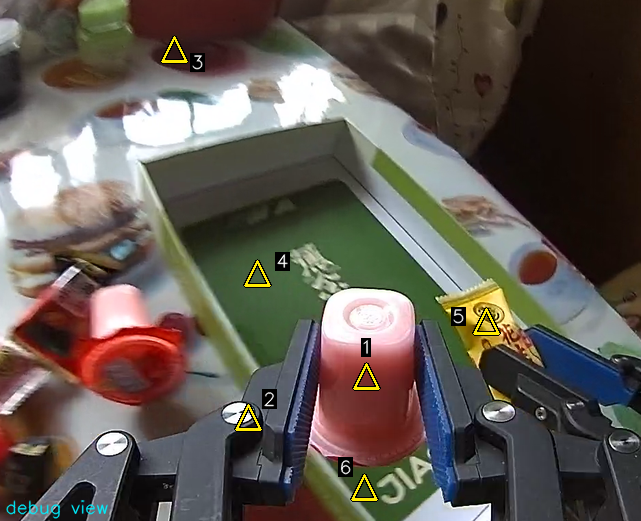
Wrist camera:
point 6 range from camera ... 16.6 cm
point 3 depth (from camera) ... 37.6 cm
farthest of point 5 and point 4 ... Point 4
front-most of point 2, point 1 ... Point 2
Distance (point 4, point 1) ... 13.2 cm
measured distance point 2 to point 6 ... 11.4 cm
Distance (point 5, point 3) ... 38.8 cm
